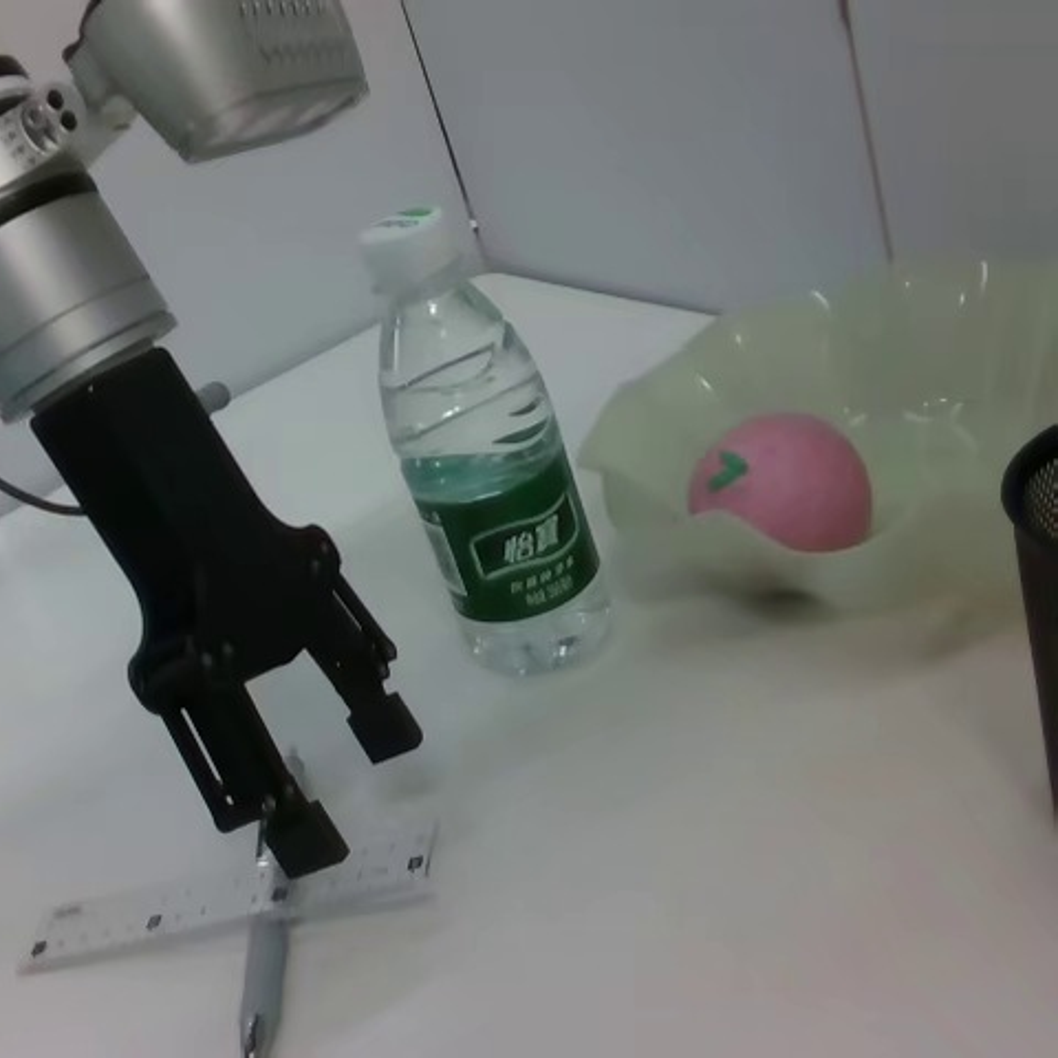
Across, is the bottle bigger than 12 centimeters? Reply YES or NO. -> NO
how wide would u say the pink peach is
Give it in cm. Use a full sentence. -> From the image, the width of the pink peach is estimated at 5.9 centimeters.
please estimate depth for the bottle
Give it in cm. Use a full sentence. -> The distance from the camera to the bottle is 47.2 centimeters.
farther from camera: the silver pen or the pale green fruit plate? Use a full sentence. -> Given the silver pen and the pale green fruit plate, the farther one from the lens is the pale green fruit plate.
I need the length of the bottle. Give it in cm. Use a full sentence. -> The real-world length of the bottle comes to approximately 18.0 centimeters.
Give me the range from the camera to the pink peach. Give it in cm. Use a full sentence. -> Measured from the camera, the pink peach is 47.5 centimeters away.
